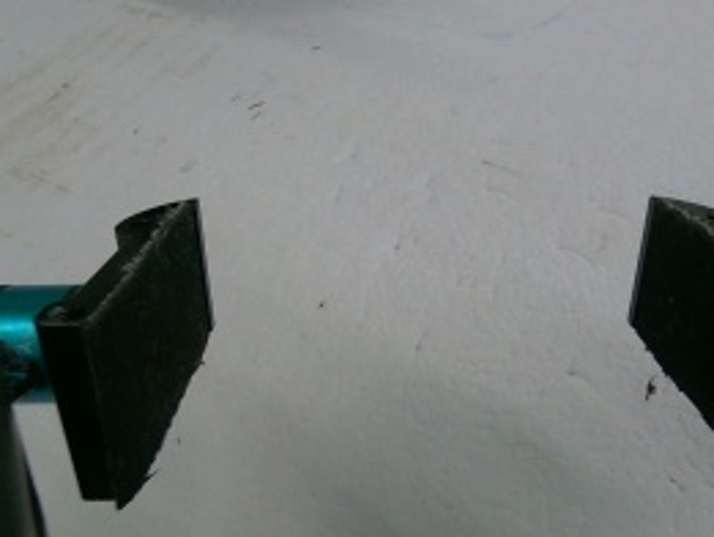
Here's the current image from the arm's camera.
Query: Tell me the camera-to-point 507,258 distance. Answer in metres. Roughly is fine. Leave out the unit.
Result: 0.17
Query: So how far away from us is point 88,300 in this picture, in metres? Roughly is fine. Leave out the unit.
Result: 0.08
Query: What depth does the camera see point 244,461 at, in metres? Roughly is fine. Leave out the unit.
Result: 0.14
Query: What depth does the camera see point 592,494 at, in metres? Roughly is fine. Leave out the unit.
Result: 0.12
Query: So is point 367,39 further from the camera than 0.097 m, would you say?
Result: yes
